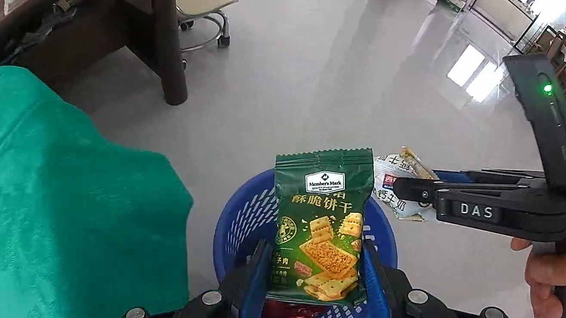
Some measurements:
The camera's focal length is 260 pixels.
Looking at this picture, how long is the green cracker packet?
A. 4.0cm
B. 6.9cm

B

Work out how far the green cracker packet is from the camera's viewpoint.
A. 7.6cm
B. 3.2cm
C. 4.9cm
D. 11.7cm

D

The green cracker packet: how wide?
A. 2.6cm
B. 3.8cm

B

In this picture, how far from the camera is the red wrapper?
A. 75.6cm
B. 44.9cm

B

